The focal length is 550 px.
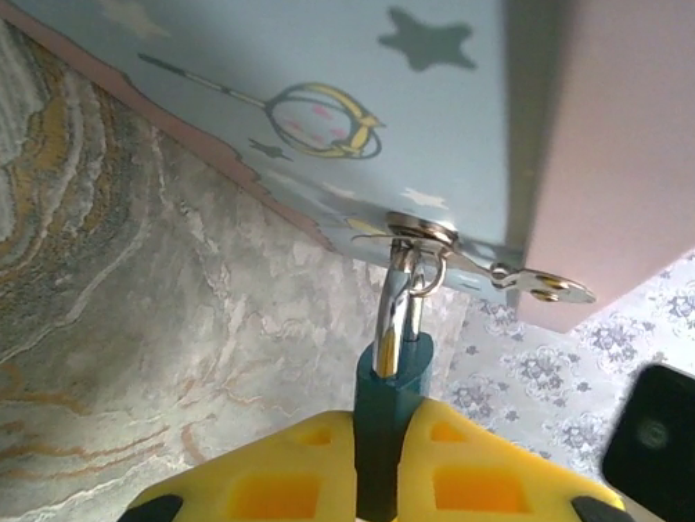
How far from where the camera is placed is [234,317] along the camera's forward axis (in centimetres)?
12.9

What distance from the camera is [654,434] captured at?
0.525 feet

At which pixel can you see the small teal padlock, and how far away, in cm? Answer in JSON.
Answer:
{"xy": [392, 382], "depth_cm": 8.2}

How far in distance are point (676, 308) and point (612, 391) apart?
11.4cm

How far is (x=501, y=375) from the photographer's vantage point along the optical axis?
0.638 meters

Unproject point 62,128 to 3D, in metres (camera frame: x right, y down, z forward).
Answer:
(-0.038, -0.018, 0.072)

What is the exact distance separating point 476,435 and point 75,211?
0.066 metres

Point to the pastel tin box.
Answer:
[319, 28]

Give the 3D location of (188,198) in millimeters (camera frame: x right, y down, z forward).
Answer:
(-29, -11, 100)

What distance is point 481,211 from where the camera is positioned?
7.2cm

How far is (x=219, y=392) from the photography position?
0.437ft

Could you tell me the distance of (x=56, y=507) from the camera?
93mm

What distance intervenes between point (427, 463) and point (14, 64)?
7.0cm

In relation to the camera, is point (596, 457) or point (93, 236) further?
point (596, 457)

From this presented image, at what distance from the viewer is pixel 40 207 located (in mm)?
72

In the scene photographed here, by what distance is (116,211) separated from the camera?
0.279ft

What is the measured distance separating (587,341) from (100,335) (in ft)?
2.001

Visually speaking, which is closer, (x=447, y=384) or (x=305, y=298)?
(x=305, y=298)

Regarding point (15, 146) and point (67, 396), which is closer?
point (15, 146)
